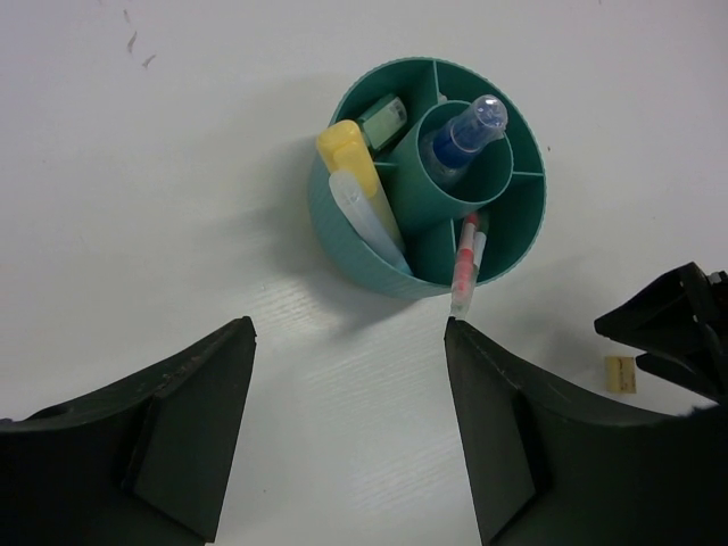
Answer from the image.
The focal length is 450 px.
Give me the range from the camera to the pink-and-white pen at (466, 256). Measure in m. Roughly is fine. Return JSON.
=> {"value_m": 0.25}
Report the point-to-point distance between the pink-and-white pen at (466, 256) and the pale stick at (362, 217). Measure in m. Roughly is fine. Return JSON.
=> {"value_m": 0.06}
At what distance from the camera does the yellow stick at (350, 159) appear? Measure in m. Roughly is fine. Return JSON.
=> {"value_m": 0.23}
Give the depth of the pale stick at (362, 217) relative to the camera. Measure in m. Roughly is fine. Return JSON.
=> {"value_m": 0.23}
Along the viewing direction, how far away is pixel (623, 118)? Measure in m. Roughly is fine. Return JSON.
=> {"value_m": 0.46}
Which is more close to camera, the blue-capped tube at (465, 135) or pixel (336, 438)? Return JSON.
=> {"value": "blue-capped tube at (465, 135)"}
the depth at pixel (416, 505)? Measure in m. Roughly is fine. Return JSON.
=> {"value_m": 0.32}
